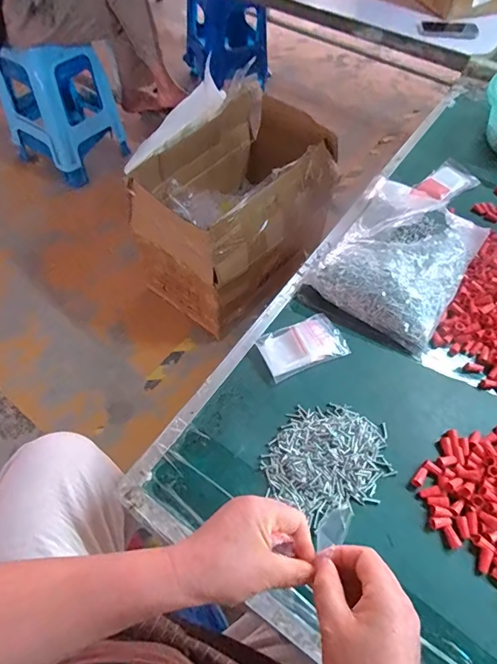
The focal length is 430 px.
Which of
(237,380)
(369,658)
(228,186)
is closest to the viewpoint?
(369,658)

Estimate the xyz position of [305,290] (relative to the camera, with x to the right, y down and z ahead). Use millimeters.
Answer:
(88, -64, 664)

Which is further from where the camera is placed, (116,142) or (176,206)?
(116,142)

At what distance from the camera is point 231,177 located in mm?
1657

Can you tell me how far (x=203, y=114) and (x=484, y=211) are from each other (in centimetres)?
96.7

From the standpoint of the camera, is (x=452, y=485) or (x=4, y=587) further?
(x=452, y=485)

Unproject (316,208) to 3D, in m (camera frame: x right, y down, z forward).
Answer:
(0.229, -0.417, 1.442)

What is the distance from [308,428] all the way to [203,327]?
38.19 inches

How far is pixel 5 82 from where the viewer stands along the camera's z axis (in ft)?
5.462

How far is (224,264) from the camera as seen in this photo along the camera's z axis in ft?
3.979

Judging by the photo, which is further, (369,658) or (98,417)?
(98,417)

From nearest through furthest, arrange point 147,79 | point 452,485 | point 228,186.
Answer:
point 452,485 → point 228,186 → point 147,79

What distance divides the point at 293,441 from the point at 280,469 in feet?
0.120

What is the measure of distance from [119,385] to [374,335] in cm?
100.7

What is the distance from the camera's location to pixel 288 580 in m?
0.338

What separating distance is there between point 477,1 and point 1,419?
1855 mm

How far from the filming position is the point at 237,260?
1.234 m

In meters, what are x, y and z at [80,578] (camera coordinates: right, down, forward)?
(-0.123, 0.180, 0.312)

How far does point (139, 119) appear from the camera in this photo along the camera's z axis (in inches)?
81.14

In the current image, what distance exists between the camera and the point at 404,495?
0.497 meters

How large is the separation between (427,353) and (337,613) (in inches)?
15.30

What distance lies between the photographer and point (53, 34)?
1.513 metres

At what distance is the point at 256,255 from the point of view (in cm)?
128.4
